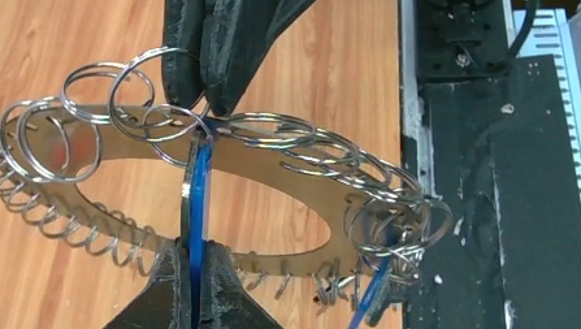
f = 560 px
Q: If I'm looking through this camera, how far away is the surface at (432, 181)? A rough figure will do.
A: 18 inches
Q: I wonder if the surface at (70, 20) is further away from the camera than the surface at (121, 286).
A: yes
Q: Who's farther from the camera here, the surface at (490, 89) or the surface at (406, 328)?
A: the surface at (490, 89)
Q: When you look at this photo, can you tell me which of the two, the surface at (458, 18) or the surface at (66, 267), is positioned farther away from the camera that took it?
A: the surface at (458, 18)
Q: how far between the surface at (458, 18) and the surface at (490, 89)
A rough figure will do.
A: 3 inches
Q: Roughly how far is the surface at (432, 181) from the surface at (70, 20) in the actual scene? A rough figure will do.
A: 16 inches
